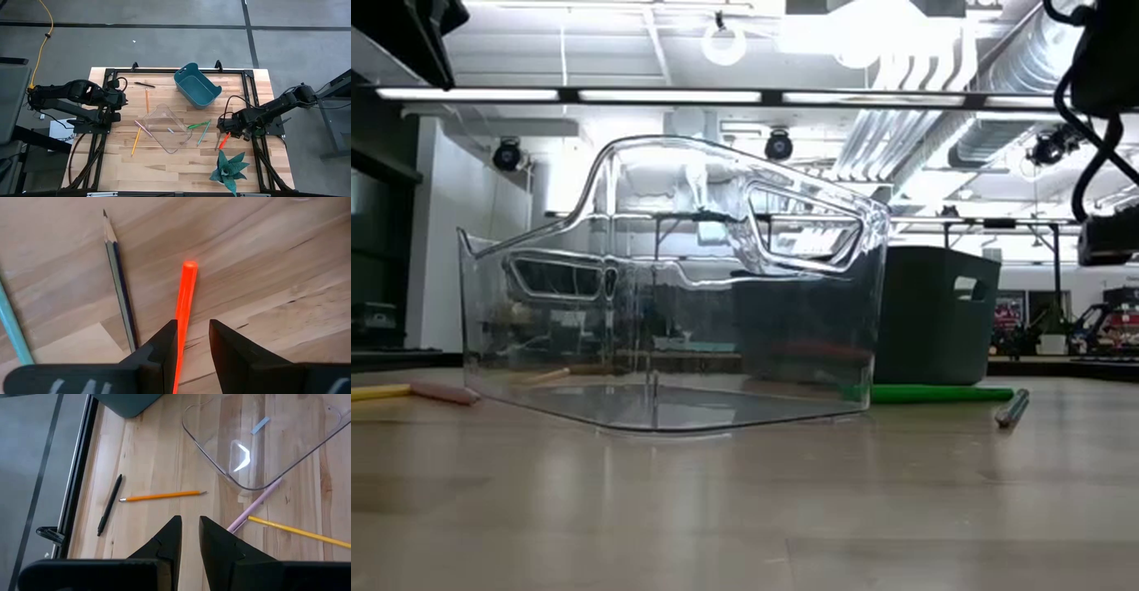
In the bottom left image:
Question: Is the matte black pen seen at <109, 503> still farther away than 0.1m along the line the tool tip is pointing?
Answer: yes

Question: How far forward is the yellow-orange pencil seen at <162, 496>, measured from the fingertips along where the gripper points? Measure in m. A rough figure will do. Leave out the unit.
Answer: 0.25

Question: what's the side-to-side gap from the fingers to the matte black pen seen at <109, 503>
Measure in m. A rough figure will do.
Answer: 0.16 to the left

